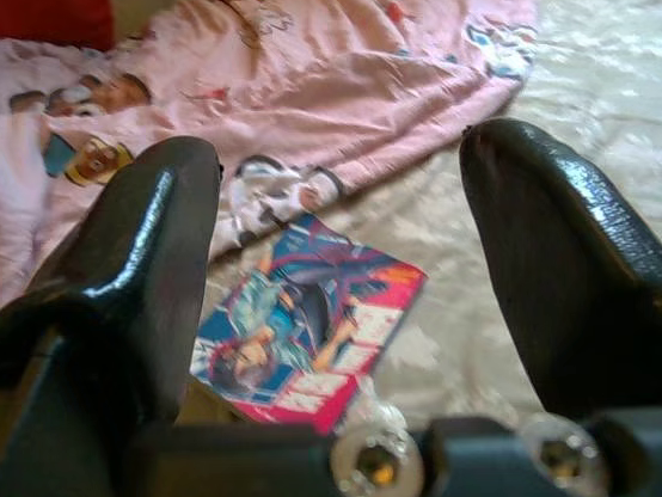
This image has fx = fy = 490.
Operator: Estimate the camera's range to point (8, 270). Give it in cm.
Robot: 41.7cm, roughly.
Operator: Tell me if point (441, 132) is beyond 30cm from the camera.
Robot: Yes
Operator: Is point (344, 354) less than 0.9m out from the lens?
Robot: Yes
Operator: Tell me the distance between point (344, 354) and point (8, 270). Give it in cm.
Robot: They're about 30.0cm apart.
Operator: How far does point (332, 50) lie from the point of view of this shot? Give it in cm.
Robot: The camera is 76.4cm from point (332, 50).
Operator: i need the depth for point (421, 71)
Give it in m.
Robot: It's roughly 0.668m from the lens.
